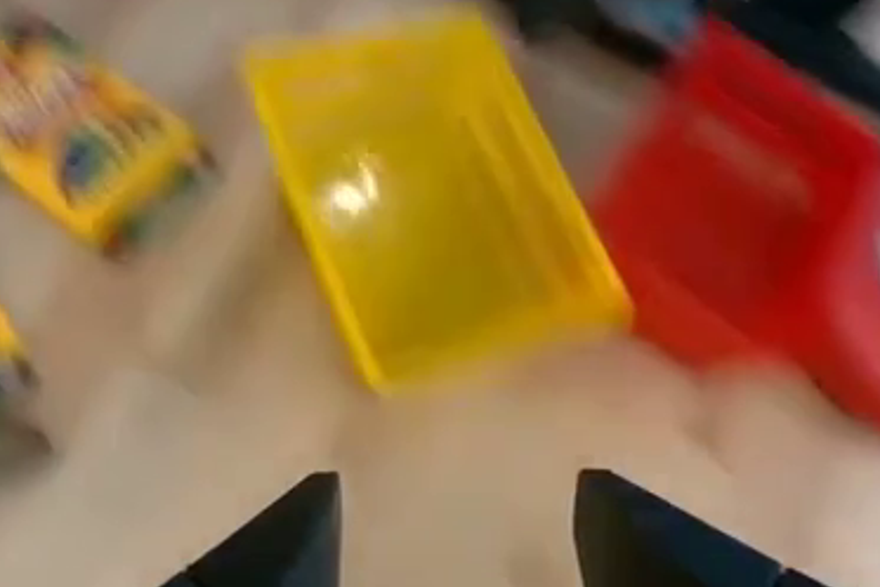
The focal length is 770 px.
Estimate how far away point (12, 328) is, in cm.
30.9
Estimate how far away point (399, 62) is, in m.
0.34
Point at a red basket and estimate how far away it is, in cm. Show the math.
Position in the image: (732, 203)
Edges: (628, 149), (828, 260)
Span in the image = √((828 − 628)² + (260 − 149)²) = 229 px
Actual span ≈ 11.2 cm
Distance = focal length × actual span / span in the image = 770 × 11.2 / 229 = 37.7 cm
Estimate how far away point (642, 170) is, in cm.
40.3
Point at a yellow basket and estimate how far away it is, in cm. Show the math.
Position in the image: (465, 272)
Edges: (369, 33), (499, 352)
Span in the image = √((499 − 369)² + (352 − 33)²) = 344 px
Actual span ≈ 14.8 cm
Distance = focal length × actual span / span in the image = 770 × 14.8 / 344 = 33.1 cm
